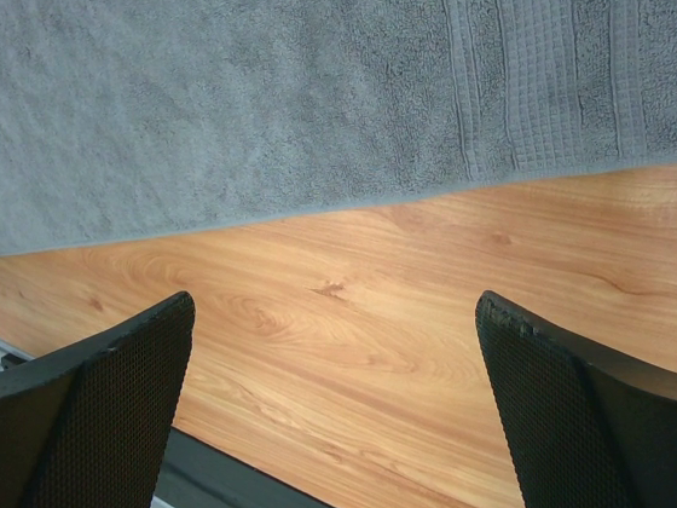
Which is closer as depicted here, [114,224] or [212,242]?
[212,242]

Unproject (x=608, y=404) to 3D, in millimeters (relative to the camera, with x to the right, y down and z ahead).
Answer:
(45, 25, 77)

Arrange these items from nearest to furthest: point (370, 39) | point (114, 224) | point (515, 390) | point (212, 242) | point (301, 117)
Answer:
point (515, 390) → point (370, 39) → point (301, 117) → point (212, 242) → point (114, 224)

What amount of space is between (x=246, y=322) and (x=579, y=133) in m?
0.248

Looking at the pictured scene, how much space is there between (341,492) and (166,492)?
0.786 feet

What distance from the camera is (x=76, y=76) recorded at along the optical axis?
324 mm

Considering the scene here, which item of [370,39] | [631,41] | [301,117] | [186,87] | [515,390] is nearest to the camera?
[515,390]

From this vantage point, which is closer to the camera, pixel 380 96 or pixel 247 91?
pixel 380 96

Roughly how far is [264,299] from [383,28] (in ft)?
0.626

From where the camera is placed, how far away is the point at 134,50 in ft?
0.951

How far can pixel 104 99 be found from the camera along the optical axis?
0.320 m

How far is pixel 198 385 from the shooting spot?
407 millimetres

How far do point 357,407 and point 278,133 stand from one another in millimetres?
190

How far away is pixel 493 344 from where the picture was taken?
13.4 centimetres

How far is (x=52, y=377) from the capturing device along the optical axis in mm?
81

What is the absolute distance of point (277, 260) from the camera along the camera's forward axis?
0.307 meters

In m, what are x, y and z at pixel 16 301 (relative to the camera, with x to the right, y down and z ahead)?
(-0.355, 0.053, 0.512)

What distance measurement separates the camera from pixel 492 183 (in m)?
0.222

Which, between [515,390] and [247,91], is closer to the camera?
[515,390]

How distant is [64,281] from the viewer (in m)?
0.446

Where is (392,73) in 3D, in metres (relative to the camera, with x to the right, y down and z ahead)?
(0.026, -0.087, 0.223)

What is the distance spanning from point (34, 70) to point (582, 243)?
0.388 meters

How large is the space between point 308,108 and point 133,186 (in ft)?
0.546
